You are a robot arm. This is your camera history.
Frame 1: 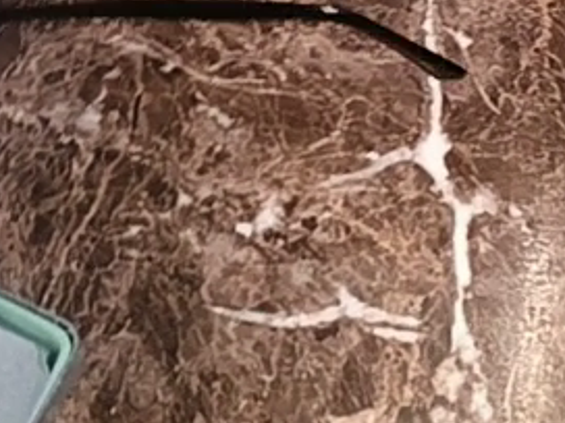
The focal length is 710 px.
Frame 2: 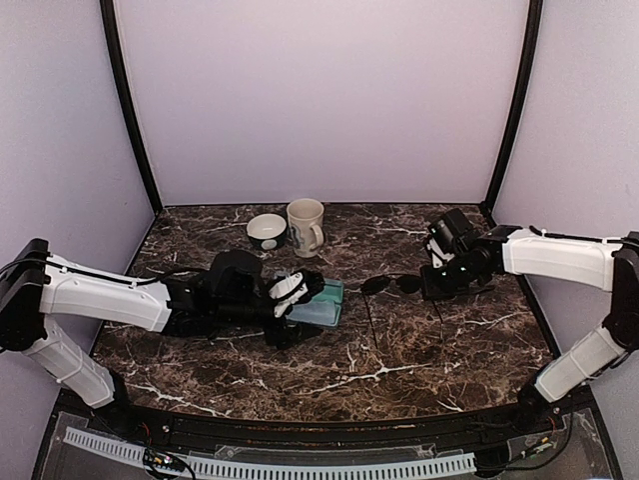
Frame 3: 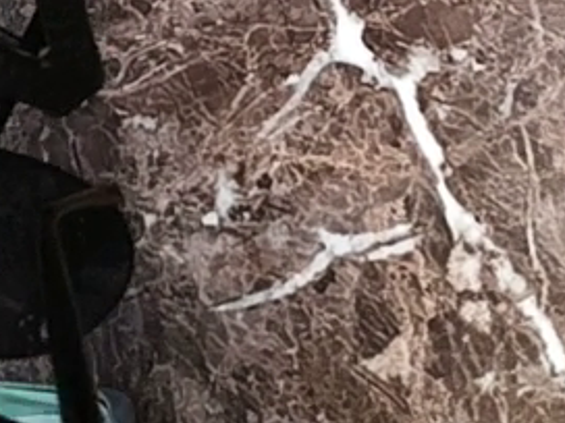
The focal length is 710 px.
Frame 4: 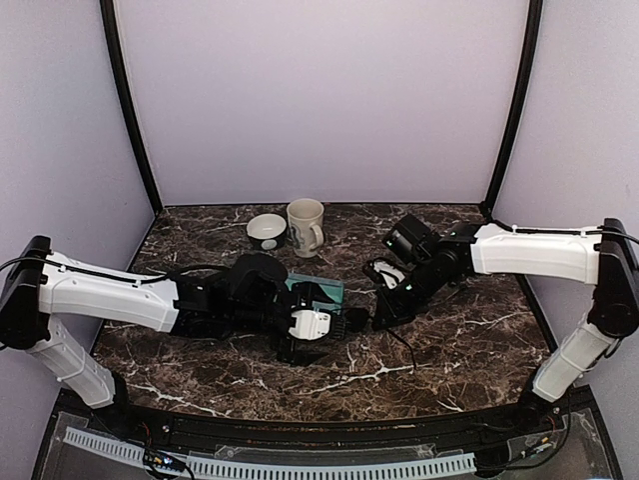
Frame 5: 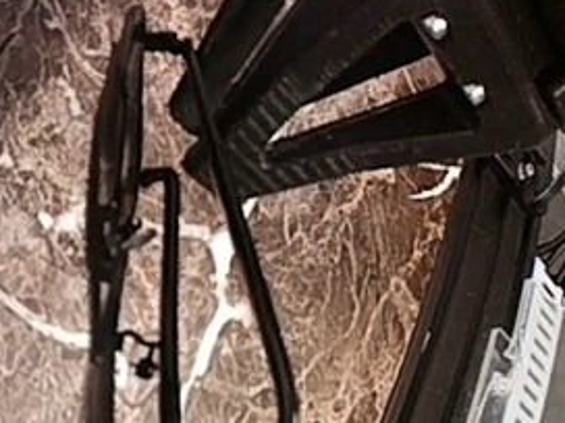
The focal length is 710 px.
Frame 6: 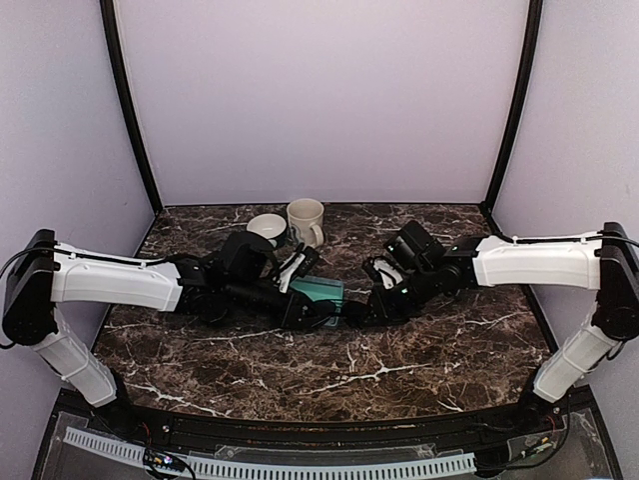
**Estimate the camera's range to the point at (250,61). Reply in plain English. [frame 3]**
The point at (250,61) is at a depth of 24.9cm.

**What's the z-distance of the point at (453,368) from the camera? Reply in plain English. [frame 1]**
The z-distance from the camera to the point at (453,368) is 23.2cm.

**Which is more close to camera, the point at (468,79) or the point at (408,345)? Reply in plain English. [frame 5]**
Of the two, the point at (468,79) and the point at (408,345), the one nearest the camera is the point at (468,79).

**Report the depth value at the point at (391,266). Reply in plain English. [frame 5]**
The distance from the camera to the point at (391,266) is 34.9cm.

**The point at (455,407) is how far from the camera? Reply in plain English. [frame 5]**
Looking through the camera, the point at (455,407) is about 35.5cm away.

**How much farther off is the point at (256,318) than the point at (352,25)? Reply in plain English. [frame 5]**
Seen from the camera, the point at (256,318) lies further off than the point at (352,25) by about 15.4cm.

